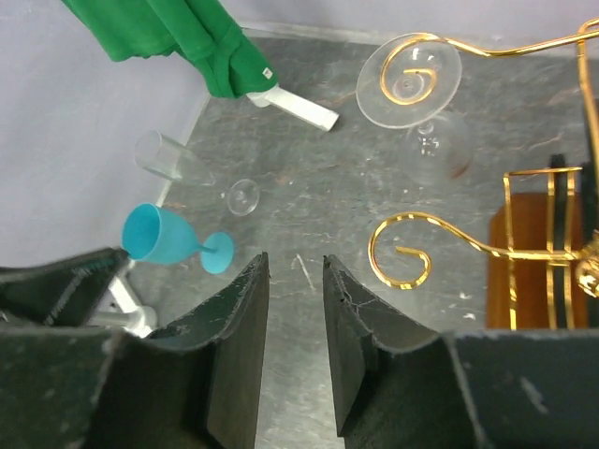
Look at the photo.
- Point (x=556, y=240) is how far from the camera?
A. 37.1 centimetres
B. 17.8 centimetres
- A. 37.1 centimetres
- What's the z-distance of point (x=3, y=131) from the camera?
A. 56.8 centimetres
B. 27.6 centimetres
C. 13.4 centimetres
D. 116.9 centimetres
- A. 56.8 centimetres
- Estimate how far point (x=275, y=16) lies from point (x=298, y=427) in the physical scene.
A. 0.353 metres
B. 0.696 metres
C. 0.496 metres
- B. 0.696 metres
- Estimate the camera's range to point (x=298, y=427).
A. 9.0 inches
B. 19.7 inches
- B. 19.7 inches
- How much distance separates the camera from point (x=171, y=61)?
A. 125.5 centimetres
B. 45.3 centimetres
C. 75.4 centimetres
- C. 75.4 centimetres
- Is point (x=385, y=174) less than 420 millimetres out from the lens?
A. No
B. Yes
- A. No
